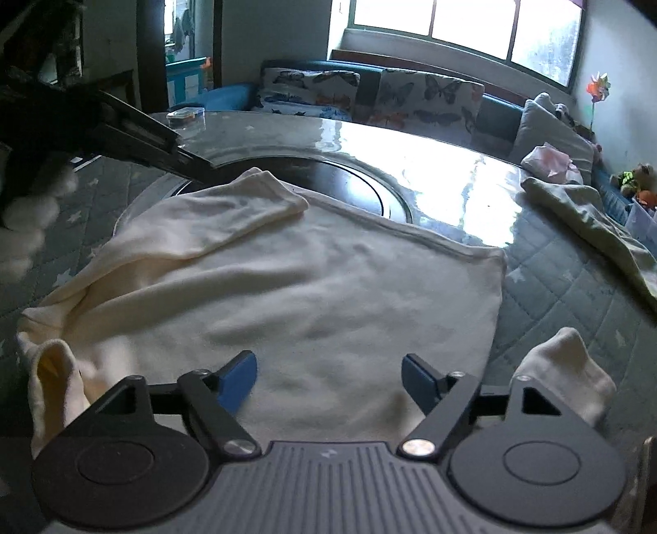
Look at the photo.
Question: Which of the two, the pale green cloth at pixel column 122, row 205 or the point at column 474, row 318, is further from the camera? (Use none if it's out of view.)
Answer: none

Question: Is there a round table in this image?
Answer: Yes.

